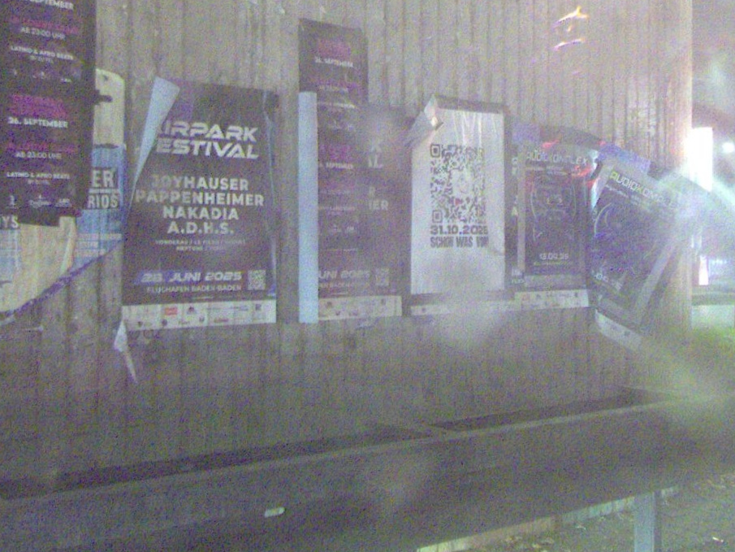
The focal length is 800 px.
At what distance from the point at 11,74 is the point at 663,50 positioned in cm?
344

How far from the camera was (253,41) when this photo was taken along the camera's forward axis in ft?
9.52

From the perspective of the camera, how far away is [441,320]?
3519 mm

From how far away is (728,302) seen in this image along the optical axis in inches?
509

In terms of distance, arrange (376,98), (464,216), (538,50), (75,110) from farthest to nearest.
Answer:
(538,50) → (464,216) → (376,98) → (75,110)

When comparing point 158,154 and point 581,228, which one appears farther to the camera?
point 581,228

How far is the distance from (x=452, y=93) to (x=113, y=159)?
5.19 ft

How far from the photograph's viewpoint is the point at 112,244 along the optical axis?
103 inches

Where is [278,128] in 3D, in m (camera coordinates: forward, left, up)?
(3.00, 0.34, 0.54)

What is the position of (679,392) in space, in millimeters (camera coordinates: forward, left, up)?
(7278, -2688, -960)

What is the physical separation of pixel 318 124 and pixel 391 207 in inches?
19.2

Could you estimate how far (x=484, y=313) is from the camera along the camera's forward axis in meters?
3.69

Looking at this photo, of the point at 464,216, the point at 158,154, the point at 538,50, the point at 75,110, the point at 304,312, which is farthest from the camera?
the point at 538,50

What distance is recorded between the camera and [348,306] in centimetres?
322

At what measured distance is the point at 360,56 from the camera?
3.17 meters

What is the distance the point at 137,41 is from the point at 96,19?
156 millimetres

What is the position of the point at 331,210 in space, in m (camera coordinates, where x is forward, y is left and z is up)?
(3.16, 0.15, 0.25)

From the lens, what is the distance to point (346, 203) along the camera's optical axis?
318 cm

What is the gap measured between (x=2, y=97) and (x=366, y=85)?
145cm

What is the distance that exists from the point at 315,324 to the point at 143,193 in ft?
2.78

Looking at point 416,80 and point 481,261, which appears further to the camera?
point 481,261

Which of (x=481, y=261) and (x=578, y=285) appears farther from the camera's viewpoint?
(x=578, y=285)

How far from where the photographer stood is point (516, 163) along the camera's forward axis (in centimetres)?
376
